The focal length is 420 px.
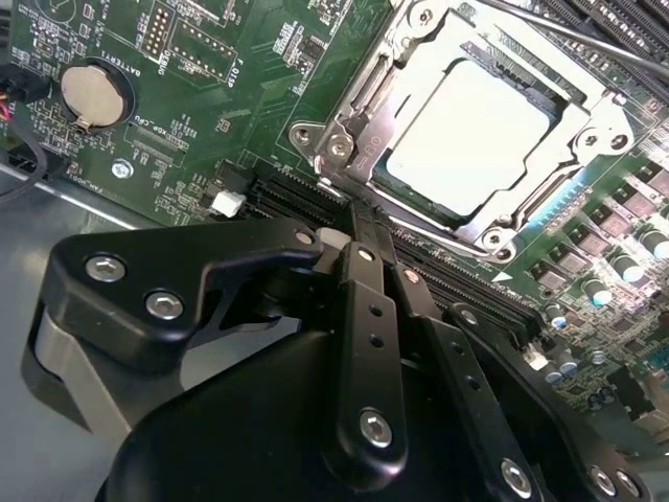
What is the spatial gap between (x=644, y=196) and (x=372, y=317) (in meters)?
0.122

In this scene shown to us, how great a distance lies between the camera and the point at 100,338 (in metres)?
0.066

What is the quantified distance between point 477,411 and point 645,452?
178 millimetres

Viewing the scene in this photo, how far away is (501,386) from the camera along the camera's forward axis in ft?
0.332

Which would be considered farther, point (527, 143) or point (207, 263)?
point (527, 143)

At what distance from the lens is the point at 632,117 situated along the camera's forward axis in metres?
0.137

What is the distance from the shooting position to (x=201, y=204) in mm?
162

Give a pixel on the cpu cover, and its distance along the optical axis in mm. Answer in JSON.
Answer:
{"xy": [585, 141], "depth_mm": 137}

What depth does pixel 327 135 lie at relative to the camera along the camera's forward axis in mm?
141

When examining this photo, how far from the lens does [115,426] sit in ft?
0.203

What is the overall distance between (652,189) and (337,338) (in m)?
0.135

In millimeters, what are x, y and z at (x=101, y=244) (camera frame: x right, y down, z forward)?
(-42, -1, 75)

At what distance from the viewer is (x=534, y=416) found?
93mm

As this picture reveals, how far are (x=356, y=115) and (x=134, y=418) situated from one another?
108 mm

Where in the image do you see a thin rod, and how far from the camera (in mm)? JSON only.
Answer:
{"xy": [568, 32], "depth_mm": 123}

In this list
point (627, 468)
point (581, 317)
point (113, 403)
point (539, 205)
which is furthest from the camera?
point (581, 317)

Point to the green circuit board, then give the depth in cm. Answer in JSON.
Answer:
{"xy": [189, 126], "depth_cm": 14.6}

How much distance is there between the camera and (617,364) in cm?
20.5

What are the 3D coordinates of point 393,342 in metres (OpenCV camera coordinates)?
(0.012, 0.019, 0.085)

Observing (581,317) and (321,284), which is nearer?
(321,284)
